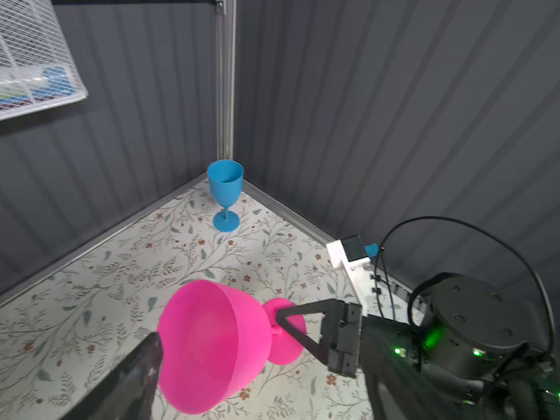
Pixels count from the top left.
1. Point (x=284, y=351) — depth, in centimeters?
Point (x=284, y=351) appears at a camera distance of 30.6 cm.
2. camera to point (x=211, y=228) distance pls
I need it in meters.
Looking through the camera, point (x=211, y=228) is about 0.629 m away.
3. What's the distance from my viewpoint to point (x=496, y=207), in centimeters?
From the viewpoint of this photo, point (x=496, y=207) is 46.9 cm away.
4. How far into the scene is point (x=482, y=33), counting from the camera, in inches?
Point (x=482, y=33) appears at a camera distance of 14.6 in.
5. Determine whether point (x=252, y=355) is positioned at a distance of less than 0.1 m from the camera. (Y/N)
N
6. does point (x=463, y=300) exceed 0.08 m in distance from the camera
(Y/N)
Y
